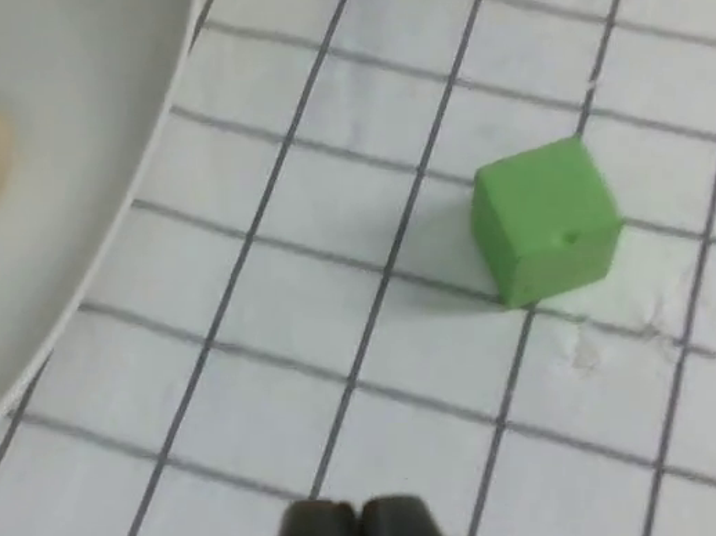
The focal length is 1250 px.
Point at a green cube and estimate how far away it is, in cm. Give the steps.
Position in the image: (548, 223)
Edge pixels: (522, 154), (569, 289)
Size in pixels = sqrt((569 - 522)^2 + (289 - 154)^2) = 143 px
True size: about 4.6 cm
Depth = focal length * true size / size in pixels = 1250 * 4.6 / 143 = 40.2 cm
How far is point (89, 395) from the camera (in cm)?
39.2
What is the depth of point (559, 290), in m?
0.399
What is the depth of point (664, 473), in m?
0.373
